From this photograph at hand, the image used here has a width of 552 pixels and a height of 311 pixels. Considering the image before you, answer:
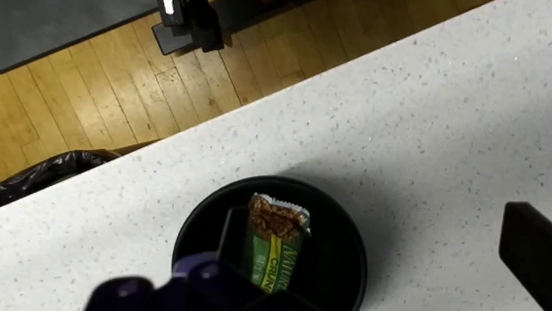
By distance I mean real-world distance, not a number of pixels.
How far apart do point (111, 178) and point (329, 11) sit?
0.868 m

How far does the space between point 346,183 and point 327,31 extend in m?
0.833

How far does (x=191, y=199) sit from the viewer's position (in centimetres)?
34.1

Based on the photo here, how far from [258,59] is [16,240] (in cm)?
84.1

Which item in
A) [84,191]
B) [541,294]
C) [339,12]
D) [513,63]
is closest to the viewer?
[541,294]

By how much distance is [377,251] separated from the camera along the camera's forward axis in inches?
13.54

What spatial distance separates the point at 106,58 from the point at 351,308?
102.9 cm

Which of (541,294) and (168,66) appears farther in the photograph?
(168,66)

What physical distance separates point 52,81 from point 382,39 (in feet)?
2.621

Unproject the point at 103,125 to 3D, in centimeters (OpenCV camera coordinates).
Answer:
(-42.7, -7.4, 117.4)

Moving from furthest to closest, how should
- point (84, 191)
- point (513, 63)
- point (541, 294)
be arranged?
point (84, 191) → point (513, 63) → point (541, 294)

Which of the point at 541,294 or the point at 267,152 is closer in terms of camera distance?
the point at 541,294

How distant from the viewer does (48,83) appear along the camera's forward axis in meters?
1.156

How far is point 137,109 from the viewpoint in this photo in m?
1.165

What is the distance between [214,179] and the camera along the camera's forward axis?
1.109 feet

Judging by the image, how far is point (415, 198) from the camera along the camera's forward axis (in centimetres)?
33.7

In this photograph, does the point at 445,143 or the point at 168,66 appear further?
the point at 168,66

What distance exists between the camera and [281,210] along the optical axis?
0.994 feet

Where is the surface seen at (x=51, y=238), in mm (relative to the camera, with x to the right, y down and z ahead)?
(-169, 63, 353)

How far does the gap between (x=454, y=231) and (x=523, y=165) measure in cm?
6.8

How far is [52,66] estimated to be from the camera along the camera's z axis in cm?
114.9

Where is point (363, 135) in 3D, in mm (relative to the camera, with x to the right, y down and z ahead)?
(63, -14, 331)

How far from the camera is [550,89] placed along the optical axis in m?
0.320
